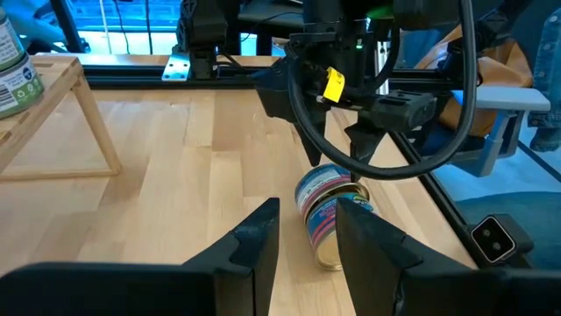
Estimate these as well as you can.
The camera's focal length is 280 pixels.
What is the fingertip distance to the green-labelled tuna tin at (x=22, y=88)? -> The distance from the fingertips to the green-labelled tuna tin at (x=22, y=88) is 254 millimetres.
Forward gap along the tool axis between gripper tips and the blue-and-red labelled tin at (x=326, y=181)? -> Looking down the gripper's axis, the fingertips are behind the blue-and-red labelled tin at (x=326, y=181) by 194 millimetres.
how much to move the arm left or right and up or down so it lines up with the label at (x=336, y=82) -> To line the gripper up with the label at (x=336, y=82), it should move 31 millimetres right and 37 millimetres up.
How far forward is the label at (x=336, y=82), measured from the fingertips along where the gripper points? -> Along where the gripper points, the separation between its tips and the label at (x=336, y=82) is 133 millimetres.
